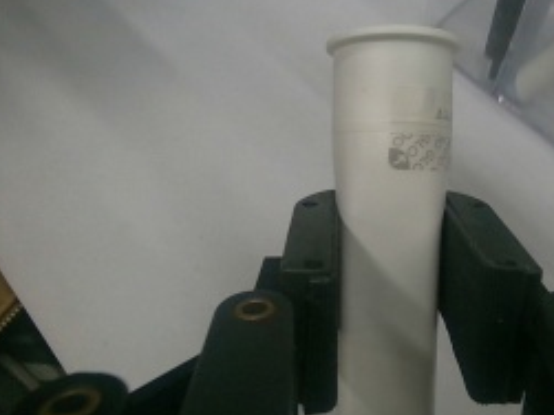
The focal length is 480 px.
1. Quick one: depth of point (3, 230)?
21 cm from the camera.
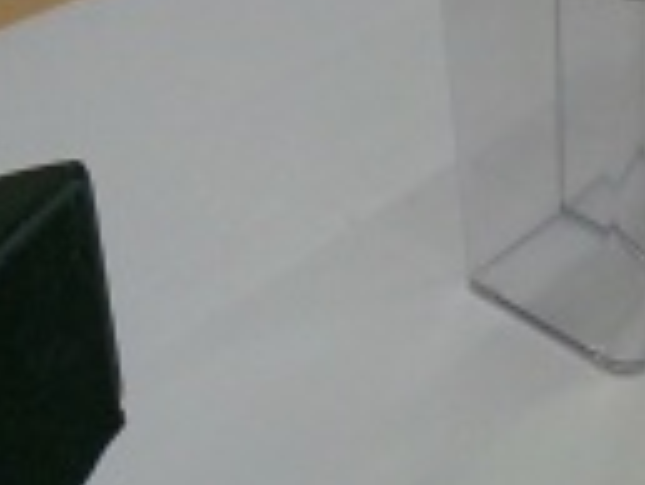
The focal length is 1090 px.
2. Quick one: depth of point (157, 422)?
28 cm from the camera.
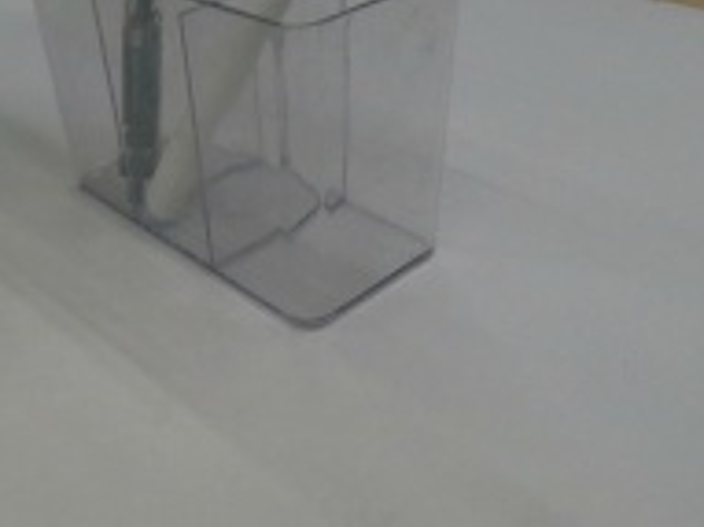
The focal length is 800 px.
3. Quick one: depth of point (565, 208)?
28 cm from the camera.
